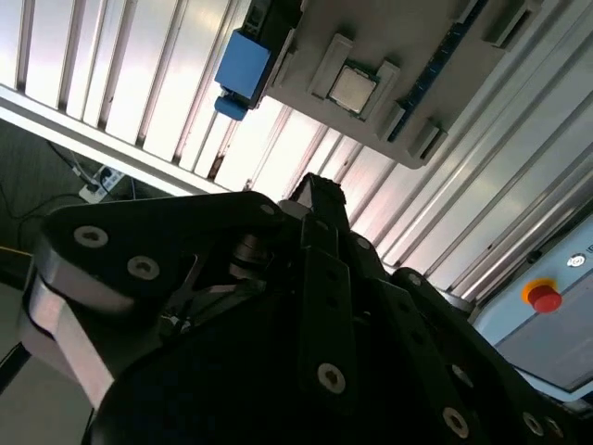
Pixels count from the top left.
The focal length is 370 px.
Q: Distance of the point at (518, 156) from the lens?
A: 14in
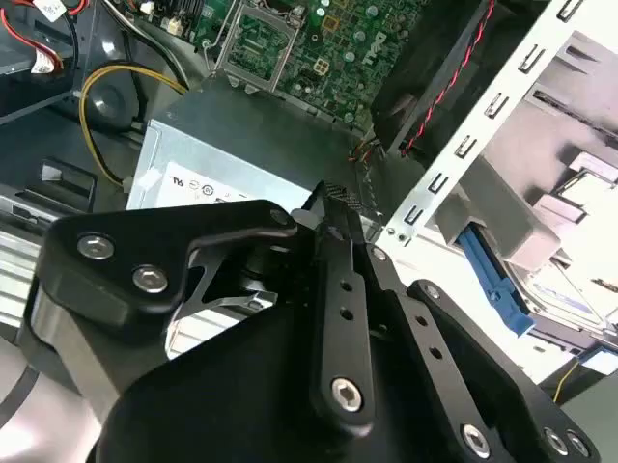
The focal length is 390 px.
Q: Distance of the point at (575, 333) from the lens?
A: 11in
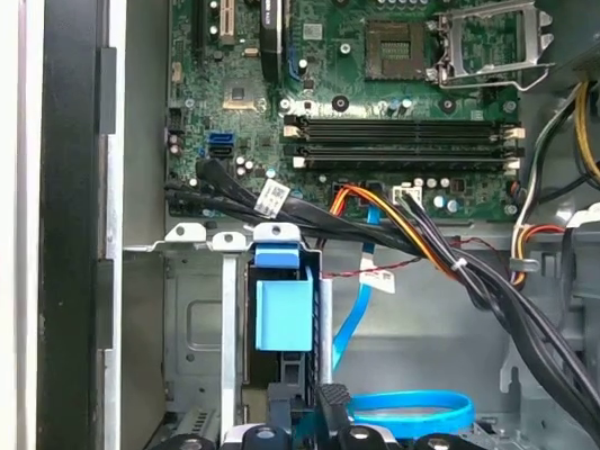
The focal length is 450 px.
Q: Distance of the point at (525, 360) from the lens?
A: 8in
